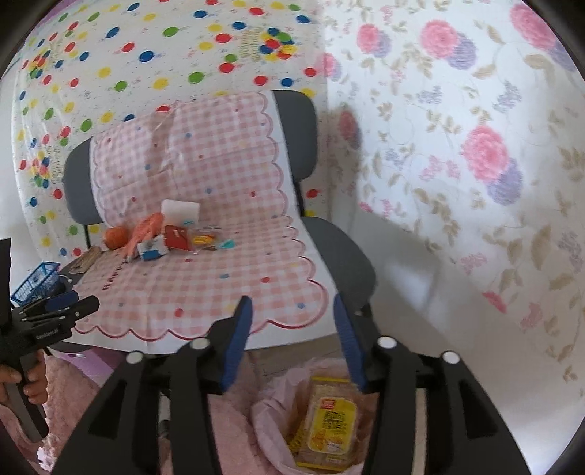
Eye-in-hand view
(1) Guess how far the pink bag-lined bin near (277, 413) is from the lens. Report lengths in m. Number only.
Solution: 0.352
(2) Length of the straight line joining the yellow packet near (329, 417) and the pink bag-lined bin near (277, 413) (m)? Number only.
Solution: 0.111
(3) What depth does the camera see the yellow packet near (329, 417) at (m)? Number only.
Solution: 0.367
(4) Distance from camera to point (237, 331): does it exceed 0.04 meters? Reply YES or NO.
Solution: YES
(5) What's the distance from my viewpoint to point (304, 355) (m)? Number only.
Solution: 0.729
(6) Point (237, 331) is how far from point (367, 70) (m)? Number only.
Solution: 0.723
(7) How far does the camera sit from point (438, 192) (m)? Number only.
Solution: 0.423
